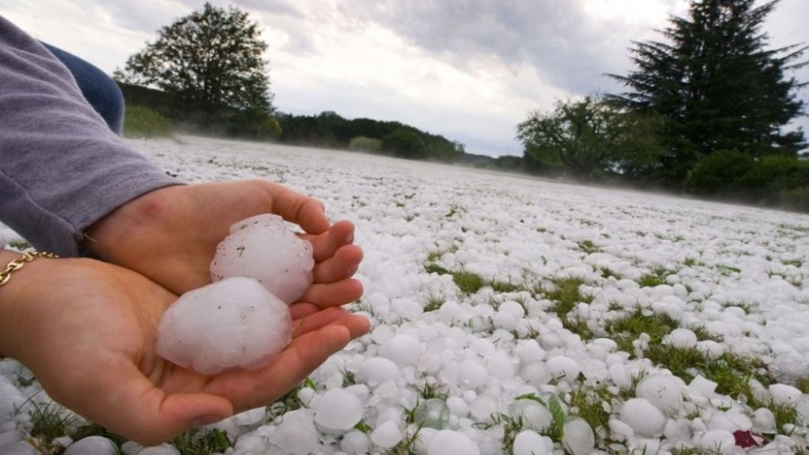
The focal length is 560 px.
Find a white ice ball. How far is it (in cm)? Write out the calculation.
Location: (224, 327)
Edge pixels: (157, 338), (290, 318)
Apparent size = √((290 - 157)² + (338 - 318)²) = 134 px
True size ≈ 6.5 cm
Distance = focal length × true size / apparent size = 560 × 6.5 / 134 = 27.2 cm
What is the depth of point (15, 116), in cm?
32.8
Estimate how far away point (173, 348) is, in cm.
25.8
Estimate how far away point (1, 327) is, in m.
0.254
